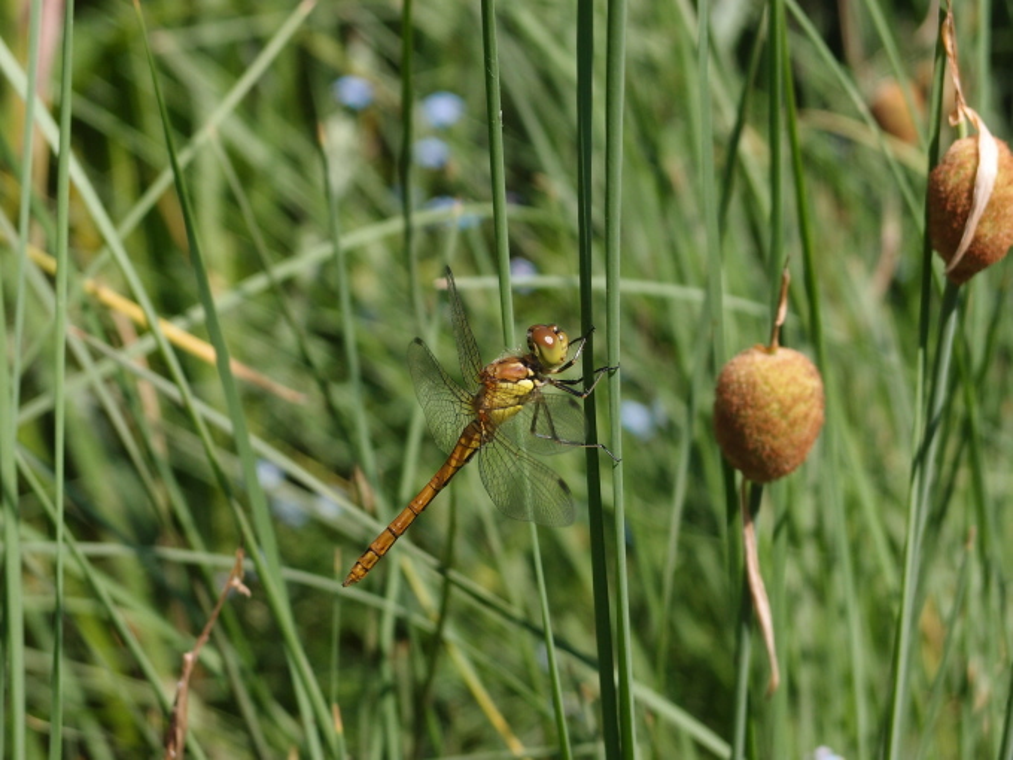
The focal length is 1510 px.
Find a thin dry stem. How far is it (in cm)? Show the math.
Pixel: (759, 590)
Endpoints: (742, 482), (775, 690)
Apparent size = sqrt((775 - 742)^2 + (690 - 482)^2) = 211 px
True size: about 2.3 cm
Depth = focal length * true size / apparent size = 1510 * 2.3 / 211 = 16.5 cm
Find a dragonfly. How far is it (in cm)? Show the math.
Pixel: (498, 425)
Endpoints: (352, 583), (557, 327)
Apparent size = sqrt((557 - 352)^2 + (583 - 327)^2) = 328 px
True size: about 4.9 cm
Depth = focal length * true size / apparent size = 1510 * 4.9 / 328 = 22.6 cm
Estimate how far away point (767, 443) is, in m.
0.161
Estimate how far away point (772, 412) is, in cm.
16.1
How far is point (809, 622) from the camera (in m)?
0.260
